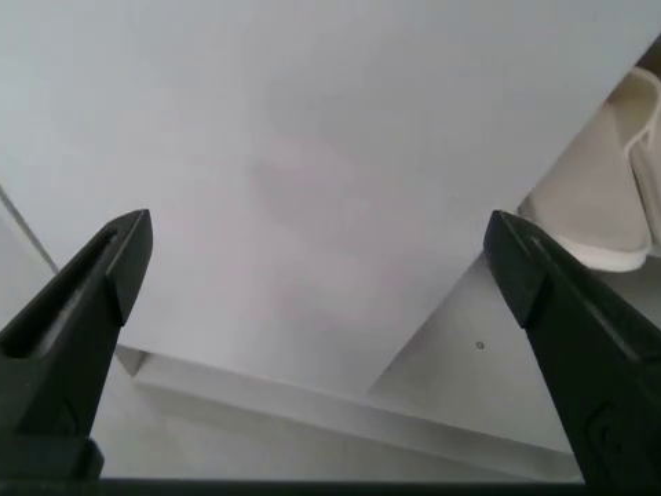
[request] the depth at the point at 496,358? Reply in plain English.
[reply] About 45.9 cm.
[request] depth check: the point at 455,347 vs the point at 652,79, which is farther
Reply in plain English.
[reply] My answer is the point at 455,347.
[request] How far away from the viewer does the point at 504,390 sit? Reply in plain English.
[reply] Approximately 45.6 cm.
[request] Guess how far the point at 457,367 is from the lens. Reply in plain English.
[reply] It's about 45.5 cm away.
